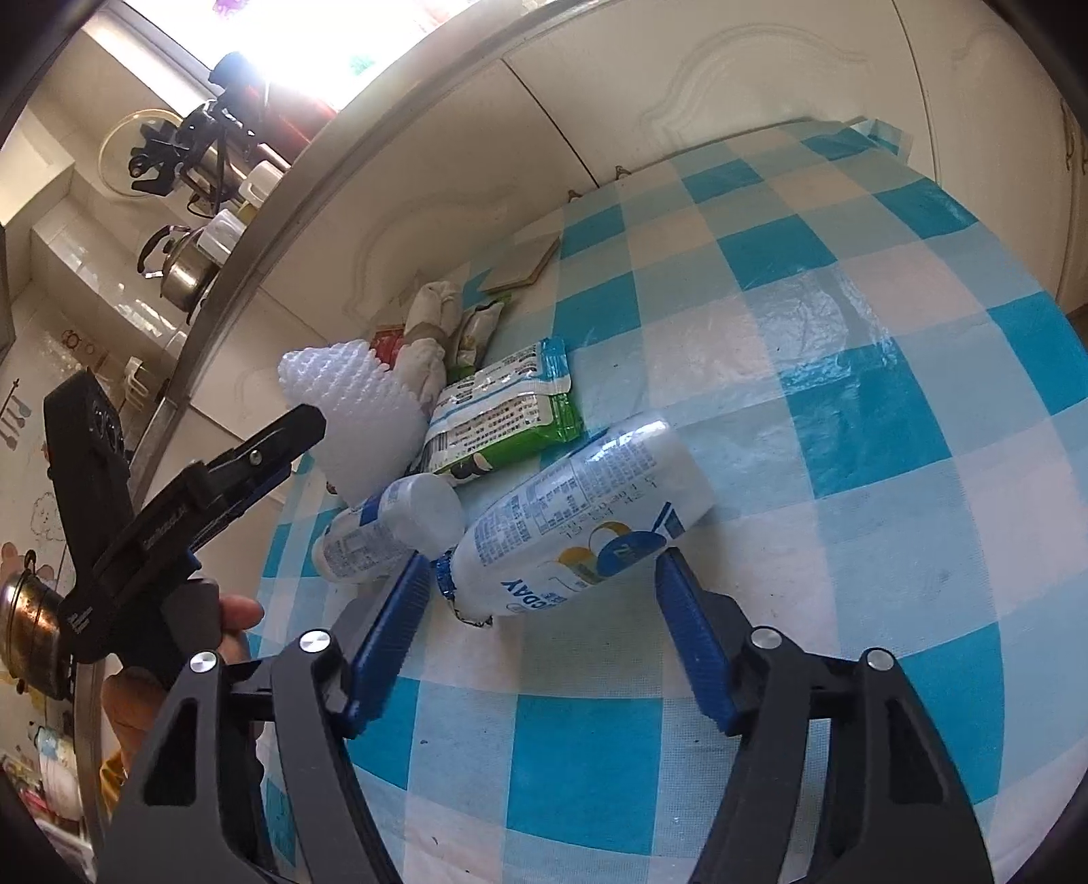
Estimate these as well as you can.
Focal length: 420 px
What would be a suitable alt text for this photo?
A gripper with dark jaws reaches toward items lying on a covered table in a kitchen.
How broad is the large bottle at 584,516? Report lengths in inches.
1.5
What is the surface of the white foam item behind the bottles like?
It has a bumpy, net-like texture.
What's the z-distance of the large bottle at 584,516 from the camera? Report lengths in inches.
4.6
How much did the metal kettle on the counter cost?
The photo doesn't show what the kettle cost, so I can't tell.
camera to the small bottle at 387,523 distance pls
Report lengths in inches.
6.6
